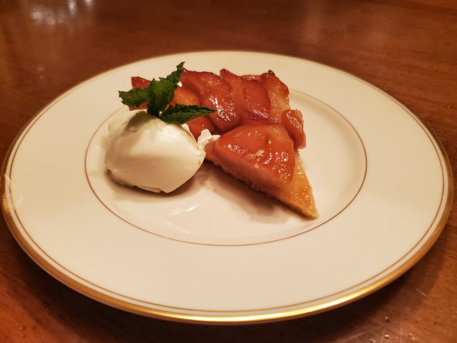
Give me the range from the camera to the green mint leaf @ (183, 113).
A. 0.730 meters
B. 0.450 meters
C. 0.278 meters

C. 0.278 meters

How far from the camera would you say the mint sprig is?
A. 0.277 meters
B. 0.854 meters
C. 0.486 meters
D. 1.498 meters

A. 0.277 meters

Distance of the green mint leaf @ (183, 113) relative to the scoop of whipped cream @ (153, 152)?
A. 0.052 meters
B. 0.025 meters

B. 0.025 meters

how far between the caramelized apple slice @ (255, 155) and the mint sprig @ (164, 99)
A. 0.014 meters
B. 0.007 meters
C. 0.028 meters
D. 0.056 meters

D. 0.056 meters

What's the camera's distance to the caramelized apple slice @ (255, 155)?
A. 0.281 meters
B. 0.561 meters

A. 0.281 meters

Which is further into the scene, the spot at pixel (12, 81) or the slice of tart @ (251, 132)?
A. the spot at pixel (12, 81)
B. the slice of tart @ (251, 132)

A. the spot at pixel (12, 81)

The spot at pixel (236, 111) and the spot at pixel (405, 73): which one is nearer to the camera?
A. the spot at pixel (236, 111)
B. the spot at pixel (405, 73)

A. the spot at pixel (236, 111)

From where this photo was taken, how far away is the scoop of whipped cream?
A. 0.514 meters
B. 0.960 meters
C. 0.275 meters

C. 0.275 meters

